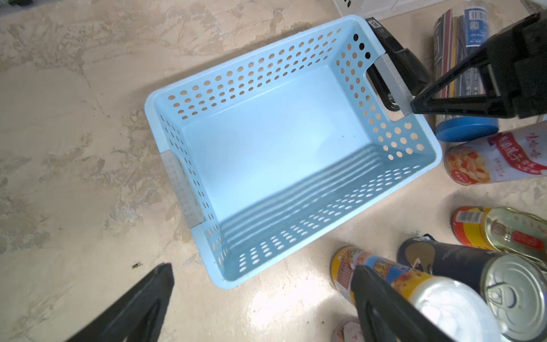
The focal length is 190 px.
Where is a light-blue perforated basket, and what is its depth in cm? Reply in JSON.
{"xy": [266, 142], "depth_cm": 29.4}
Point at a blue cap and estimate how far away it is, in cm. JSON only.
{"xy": [465, 127], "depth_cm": 27.8}
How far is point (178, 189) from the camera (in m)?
0.190
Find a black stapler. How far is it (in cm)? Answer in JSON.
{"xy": [409, 64], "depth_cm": 28.4}
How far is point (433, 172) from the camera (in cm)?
31.6
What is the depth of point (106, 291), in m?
0.240
